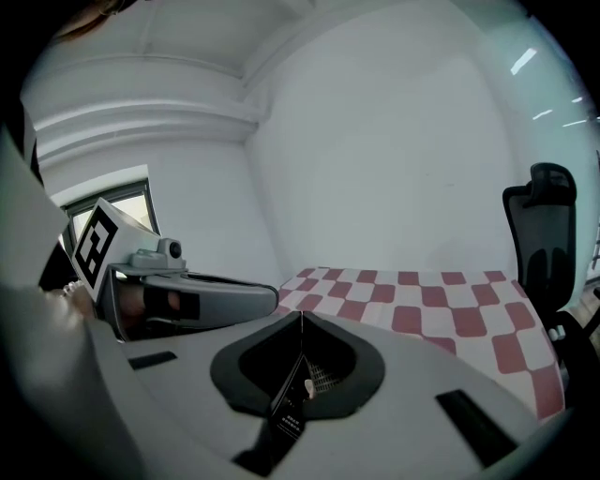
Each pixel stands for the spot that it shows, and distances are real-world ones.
- Length of the straight line joining point [217, 297] and point [416, 145]?
- Approx. 43.5 inches
- Length of the straight line joining point [392, 228] and point [258, 241]?
- Approx. 52.1 inches
- Length of the straight line joining point [254, 316] and point [207, 226]?
- Approx. 52.4 inches
- Depth reading at point [207, 226]?
- Approx. 44.7 inches
- quick q: point [392, 228] under 80 inches from the cam?
- Yes
